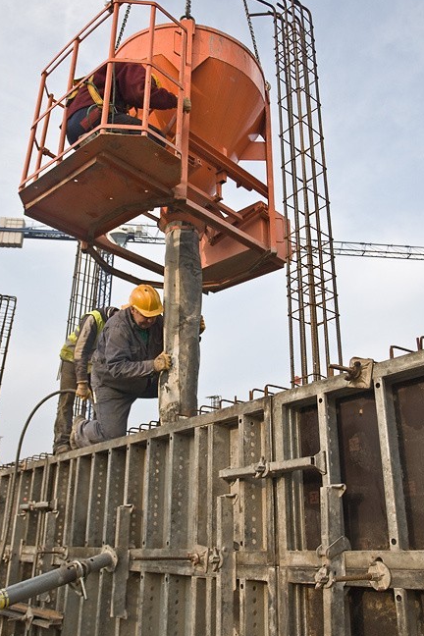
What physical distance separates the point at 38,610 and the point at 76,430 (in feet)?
7.43

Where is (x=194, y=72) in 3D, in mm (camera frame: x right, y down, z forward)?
(-236, -3380, 8062)

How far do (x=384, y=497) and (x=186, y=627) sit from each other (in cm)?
241

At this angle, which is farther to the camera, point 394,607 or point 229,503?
point 229,503

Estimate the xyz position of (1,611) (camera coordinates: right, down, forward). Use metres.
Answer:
(-2.90, 4.05, 8.21)

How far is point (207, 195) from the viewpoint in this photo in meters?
8.24

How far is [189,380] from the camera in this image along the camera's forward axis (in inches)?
273

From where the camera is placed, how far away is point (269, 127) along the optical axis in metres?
9.21

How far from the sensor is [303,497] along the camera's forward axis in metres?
4.44

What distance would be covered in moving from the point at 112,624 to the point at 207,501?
199 cm

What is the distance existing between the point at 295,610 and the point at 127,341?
4.34 meters

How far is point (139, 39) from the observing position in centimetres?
816

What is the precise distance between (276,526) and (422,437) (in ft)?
4.48

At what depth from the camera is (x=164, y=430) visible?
596cm

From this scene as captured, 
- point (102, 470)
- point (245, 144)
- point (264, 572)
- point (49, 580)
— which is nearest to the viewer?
point (264, 572)

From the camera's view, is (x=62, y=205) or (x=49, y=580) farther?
(x=62, y=205)

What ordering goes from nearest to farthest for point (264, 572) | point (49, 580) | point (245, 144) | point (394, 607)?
point (394, 607) → point (264, 572) → point (49, 580) → point (245, 144)

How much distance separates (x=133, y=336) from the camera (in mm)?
7862

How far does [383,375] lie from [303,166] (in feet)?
30.2

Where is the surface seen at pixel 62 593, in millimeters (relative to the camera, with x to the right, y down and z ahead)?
(-1749, 3215, 6960)

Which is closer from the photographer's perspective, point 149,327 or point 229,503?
point 229,503

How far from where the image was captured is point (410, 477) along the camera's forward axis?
12.4 feet

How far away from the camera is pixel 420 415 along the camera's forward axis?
3816mm
